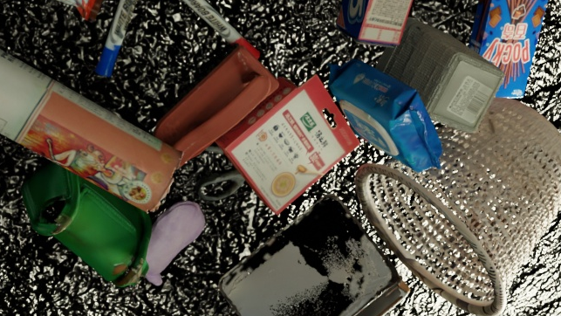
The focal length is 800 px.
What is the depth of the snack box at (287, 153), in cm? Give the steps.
Opposite edges: (243, 177), (333, 99)
True size ~ 13.1 cm
Size in the image = sqrt((333 - 243)**2 + (177 - 99)**2) = 119 px
Depth = focal length * true size / size in the image = 800 * 13.1 / 119 = 88.1 cm
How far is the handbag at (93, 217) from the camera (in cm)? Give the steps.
Opposite edges: (20, 190), (145, 257)
True size ~ 14.2 cm
Size in the image = sqrt((145 - 20)**2 + (257 - 190)**2) = 142 px
Depth = focal length * true size / size in the image = 800 * 14.2 / 142 = 80.0 cm
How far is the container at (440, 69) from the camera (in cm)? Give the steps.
Opposite edges: (386, 49), (482, 118)
True size ~ 13.2 cm
Size in the image = sqrt((482 - 386)**2 + (118 - 49)**2) = 118 px
Depth = focal length * true size / size in the image = 800 * 13.2 / 118 = 89.5 cm
